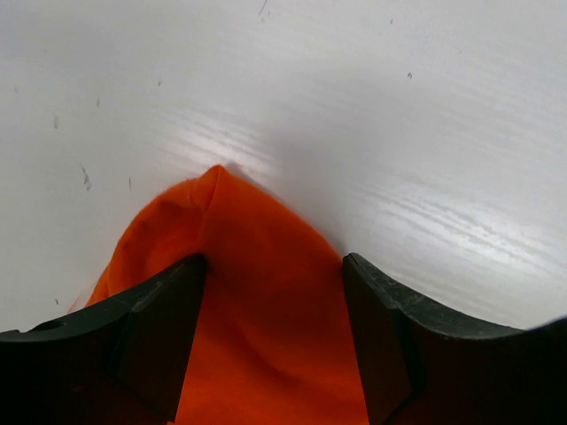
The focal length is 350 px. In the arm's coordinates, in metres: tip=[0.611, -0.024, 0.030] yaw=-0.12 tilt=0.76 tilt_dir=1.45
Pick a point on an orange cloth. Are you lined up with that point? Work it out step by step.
Orange cloth: at (272, 362)
Where the gripper would land if it went straight down: (272, 255)
Offset right in the image ≈ 0.000 m
Offset up in the image ≈ -0.044 m
Image right, in the arm's axes = (cos(yaw), sin(yaw)) = (cos(-0.12), sin(-0.12)) = (0.993, -0.120)
Image up, in the arm's axes = (-sin(yaw), cos(yaw)) = (0.120, 0.993)
Move = offset right · image right + offset up · image up = 0.000 · (0.993, -0.120) + (-0.044) · (0.120, 0.993) = (-0.005, -0.044) m
New position = tip + move = (0.611, -0.024) + (-0.005, -0.044) = (0.606, -0.068) m
Length of the move = √((-0.005)² + (-0.044)²) = 0.044 m
Lined up (within 0.02 m)? 0.044 ≥ 0.02, so no
